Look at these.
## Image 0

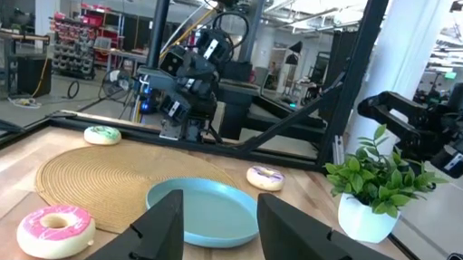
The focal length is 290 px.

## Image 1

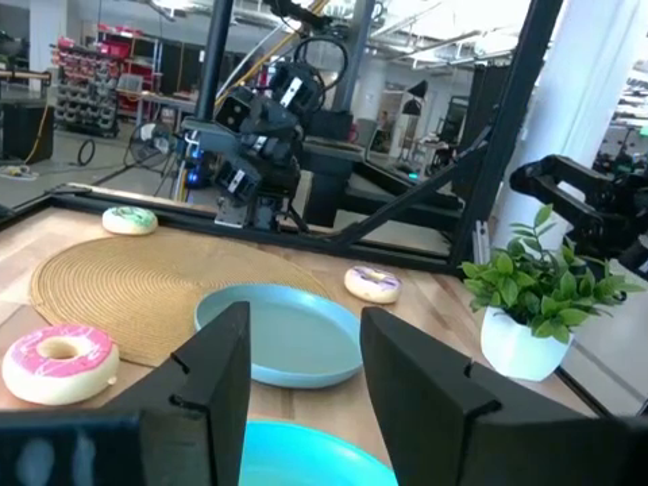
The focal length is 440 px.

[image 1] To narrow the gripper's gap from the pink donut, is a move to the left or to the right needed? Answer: Left
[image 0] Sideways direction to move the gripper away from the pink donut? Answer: Right
